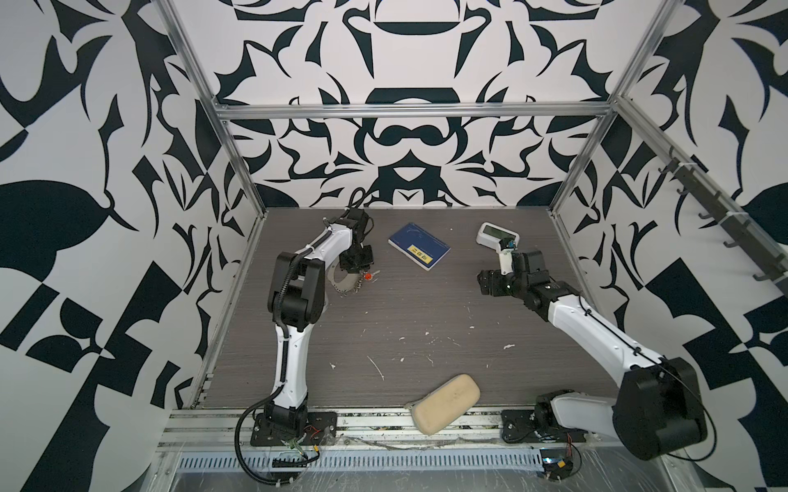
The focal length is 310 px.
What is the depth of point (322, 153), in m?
1.083
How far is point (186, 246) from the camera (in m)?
0.850
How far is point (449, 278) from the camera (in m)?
1.058
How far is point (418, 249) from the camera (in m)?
1.087
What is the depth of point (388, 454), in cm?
72.5
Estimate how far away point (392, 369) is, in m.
0.854
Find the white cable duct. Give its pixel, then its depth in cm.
(471, 458), 71.9 cm
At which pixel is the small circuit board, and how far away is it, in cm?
(557, 464), 71.6 cm
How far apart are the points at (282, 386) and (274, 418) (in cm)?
8.5
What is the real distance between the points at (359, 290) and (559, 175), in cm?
84.6
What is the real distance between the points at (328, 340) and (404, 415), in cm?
29.0
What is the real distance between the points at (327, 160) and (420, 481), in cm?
96.5
